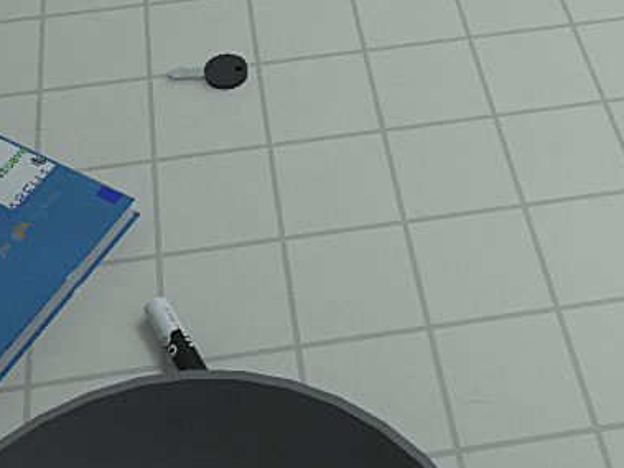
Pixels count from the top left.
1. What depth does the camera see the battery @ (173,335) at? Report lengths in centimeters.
Depth: 36.6 cm.
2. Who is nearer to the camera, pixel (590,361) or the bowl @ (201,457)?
The bowl @ (201,457) is closest.
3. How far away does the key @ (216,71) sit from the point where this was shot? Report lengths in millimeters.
Roughly 459 mm.
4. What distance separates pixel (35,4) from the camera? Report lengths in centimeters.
Maybe 50.0 cm.
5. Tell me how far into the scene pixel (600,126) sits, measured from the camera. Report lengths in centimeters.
The depth is 43.1 cm.
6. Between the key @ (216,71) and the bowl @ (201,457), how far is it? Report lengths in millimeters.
About 220 mm apart.
